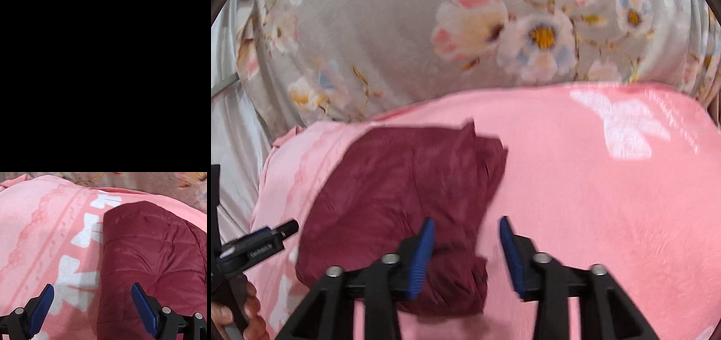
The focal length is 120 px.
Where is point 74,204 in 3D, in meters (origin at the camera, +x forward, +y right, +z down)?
(0.332, -0.084, -0.150)

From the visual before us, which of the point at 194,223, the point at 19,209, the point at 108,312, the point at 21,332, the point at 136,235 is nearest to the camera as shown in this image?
the point at 21,332

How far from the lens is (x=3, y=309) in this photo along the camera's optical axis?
159 mm

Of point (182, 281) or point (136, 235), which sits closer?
point (182, 281)

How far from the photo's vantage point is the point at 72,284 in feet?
0.70

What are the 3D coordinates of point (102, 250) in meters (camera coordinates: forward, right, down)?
(0.272, -0.003, -0.013)

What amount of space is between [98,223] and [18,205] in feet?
0.79

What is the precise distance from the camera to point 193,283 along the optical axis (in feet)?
0.47

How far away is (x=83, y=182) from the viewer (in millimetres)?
443

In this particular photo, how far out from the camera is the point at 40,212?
28.1 cm

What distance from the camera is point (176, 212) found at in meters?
0.36

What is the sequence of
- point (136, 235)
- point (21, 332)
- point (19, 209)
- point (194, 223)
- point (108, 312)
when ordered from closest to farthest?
point (21, 332) → point (108, 312) → point (136, 235) → point (19, 209) → point (194, 223)

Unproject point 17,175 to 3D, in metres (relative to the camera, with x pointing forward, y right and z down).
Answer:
(0.348, -0.360, -0.350)

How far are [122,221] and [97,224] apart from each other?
104mm

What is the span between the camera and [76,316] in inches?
7.02

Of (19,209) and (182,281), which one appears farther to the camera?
(19,209)

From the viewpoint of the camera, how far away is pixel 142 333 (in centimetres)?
11.6

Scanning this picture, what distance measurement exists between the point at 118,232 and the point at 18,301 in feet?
0.73

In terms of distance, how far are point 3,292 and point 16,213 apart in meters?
0.21

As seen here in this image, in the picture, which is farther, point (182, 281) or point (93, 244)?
point (93, 244)

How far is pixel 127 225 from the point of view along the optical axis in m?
0.21

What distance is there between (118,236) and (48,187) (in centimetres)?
30.2

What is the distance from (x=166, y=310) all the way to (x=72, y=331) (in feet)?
0.49
